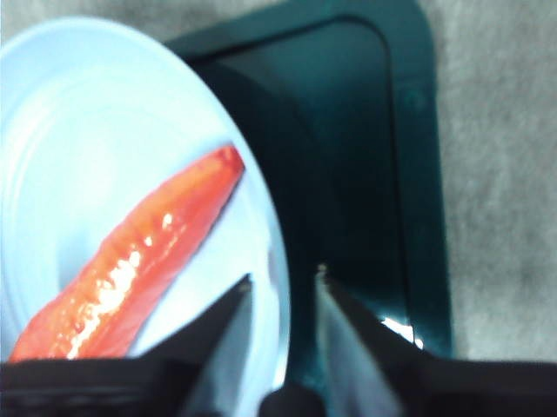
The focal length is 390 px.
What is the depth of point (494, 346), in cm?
12.3
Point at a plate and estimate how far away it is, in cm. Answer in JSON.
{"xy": [88, 130], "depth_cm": 17.9}
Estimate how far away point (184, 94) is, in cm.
14.1
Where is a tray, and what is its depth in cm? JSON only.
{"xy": [365, 174], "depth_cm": 13.0}
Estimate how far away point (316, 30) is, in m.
0.131
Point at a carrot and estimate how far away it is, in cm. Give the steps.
Location: (149, 261)
Endpoints: (105, 238), (164, 291)
Size in the image = √((164 - 105)² + (291 - 238)²) = 79 px
Physical size ≈ 3.0 cm
Distance from the camera = focal length × physical size / size in the image = 390 × 3.0 / 79 = 14.8 cm
